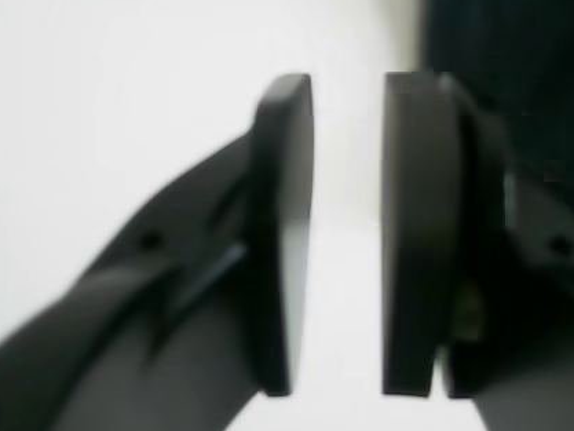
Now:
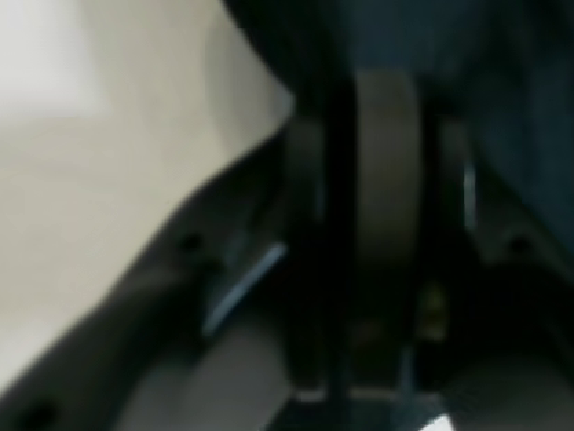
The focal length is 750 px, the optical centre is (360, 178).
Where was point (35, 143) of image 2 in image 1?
[339, 183]
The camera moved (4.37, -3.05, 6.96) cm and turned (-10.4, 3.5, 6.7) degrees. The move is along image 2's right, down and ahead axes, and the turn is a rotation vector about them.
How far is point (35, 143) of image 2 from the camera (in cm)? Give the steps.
In image 1: (339, 183)
Lens distortion: small
Without the rotation = (339, 183) rotated by (10.4, -3.5, -6.7) degrees = (285, 51)
Parallax in x = 285 − 35 = 250 px
Pixels from centre = 285 − 360 = -75 px
Depth = (focal length × move right − pixels from centre × move ahead) / parallax = (750 × 4.37 − (-75) × 6.96) / 250 = (3277.5 − (-522)) / 250 = 3799.5 / 250 = 15.2 cm
